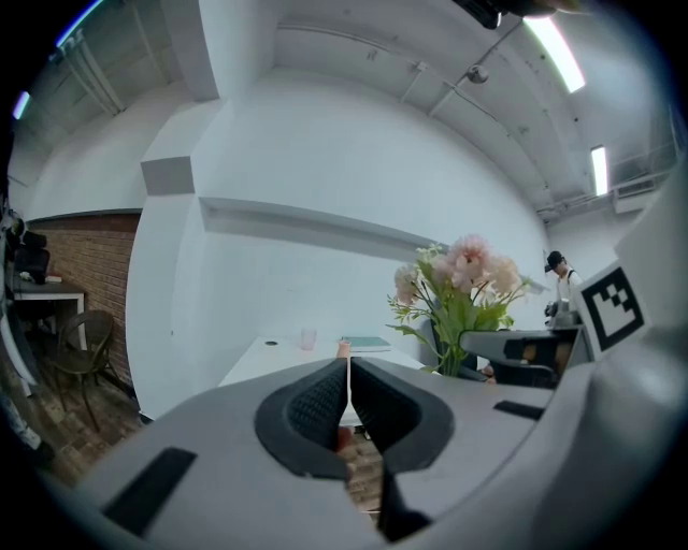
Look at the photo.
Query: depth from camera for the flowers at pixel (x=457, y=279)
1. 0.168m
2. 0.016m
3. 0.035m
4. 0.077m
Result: 1. 0.168m
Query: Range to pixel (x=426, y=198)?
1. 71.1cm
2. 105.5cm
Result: 2. 105.5cm
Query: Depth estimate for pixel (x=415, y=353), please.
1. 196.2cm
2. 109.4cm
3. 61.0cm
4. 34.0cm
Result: 2. 109.4cm
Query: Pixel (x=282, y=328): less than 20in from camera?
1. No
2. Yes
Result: 1. No
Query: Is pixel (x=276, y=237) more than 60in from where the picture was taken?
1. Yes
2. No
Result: 2. No
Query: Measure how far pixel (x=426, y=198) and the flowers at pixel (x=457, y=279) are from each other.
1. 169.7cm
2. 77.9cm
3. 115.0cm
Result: 3. 115.0cm
